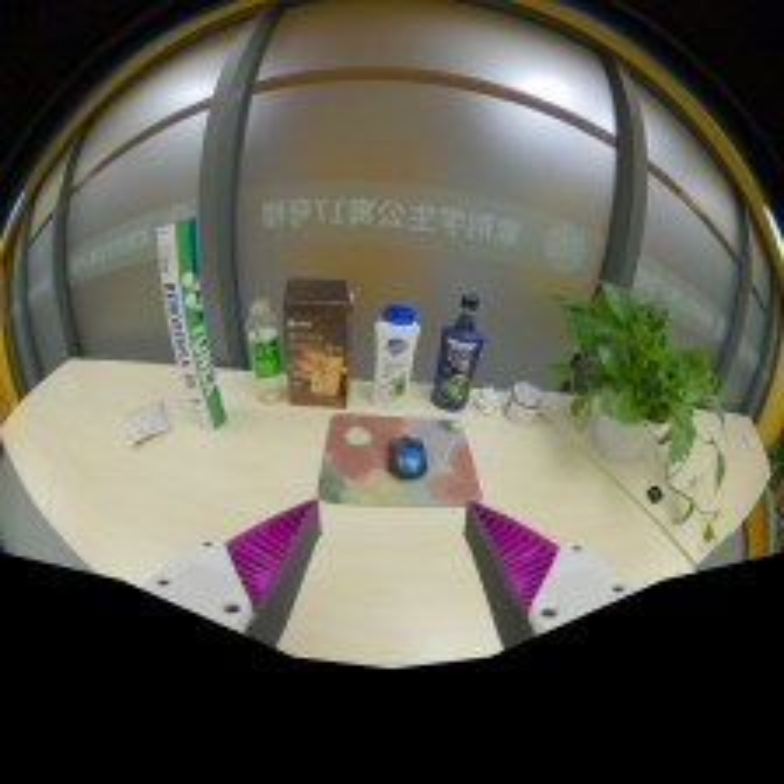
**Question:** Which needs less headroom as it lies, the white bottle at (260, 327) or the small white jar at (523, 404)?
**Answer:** small white jar

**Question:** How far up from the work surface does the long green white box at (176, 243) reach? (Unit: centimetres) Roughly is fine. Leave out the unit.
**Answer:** 37

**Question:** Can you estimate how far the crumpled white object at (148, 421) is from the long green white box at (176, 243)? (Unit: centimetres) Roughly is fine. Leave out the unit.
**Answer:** 37

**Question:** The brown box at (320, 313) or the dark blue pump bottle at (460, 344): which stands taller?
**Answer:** brown box

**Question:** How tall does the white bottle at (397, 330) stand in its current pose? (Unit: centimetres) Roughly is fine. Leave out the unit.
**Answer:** 20

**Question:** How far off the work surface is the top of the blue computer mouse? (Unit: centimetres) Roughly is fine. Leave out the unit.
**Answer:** 4

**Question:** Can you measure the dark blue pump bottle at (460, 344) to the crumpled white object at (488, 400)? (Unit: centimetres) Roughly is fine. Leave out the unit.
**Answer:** 16

